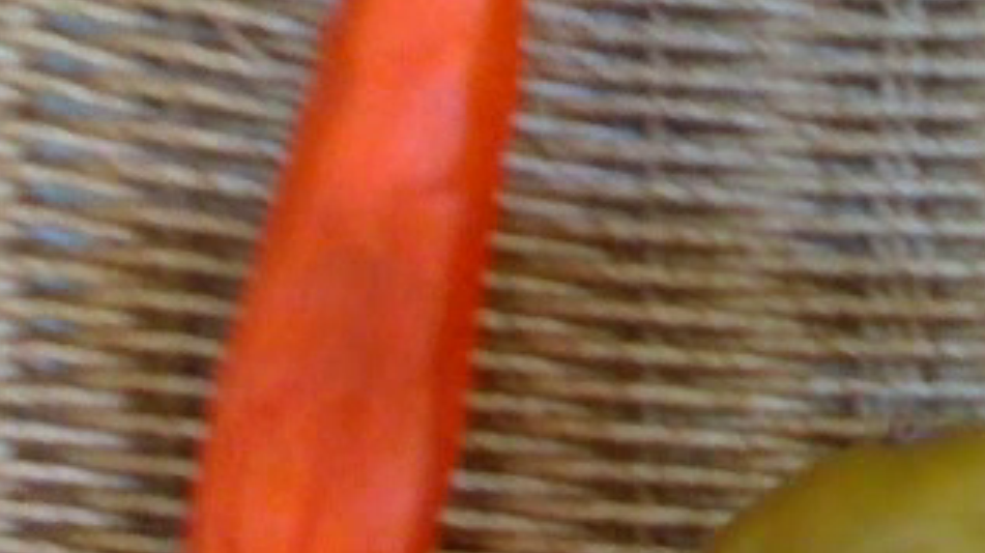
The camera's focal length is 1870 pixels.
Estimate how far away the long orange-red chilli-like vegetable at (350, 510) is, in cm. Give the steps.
Actual size ≈ 2.8 cm
Opposite edges: (200, 466), (433, 534)
Size in pixels = √((433 - 200)² + (534 - 466)²) = 243 px
Distance from the camera = focal length × actual size / size in pixels = 1870 × 2.8 / 243 = 21.5 cm
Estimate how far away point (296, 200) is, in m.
0.221
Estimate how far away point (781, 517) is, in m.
0.173
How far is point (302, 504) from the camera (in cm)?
21.6
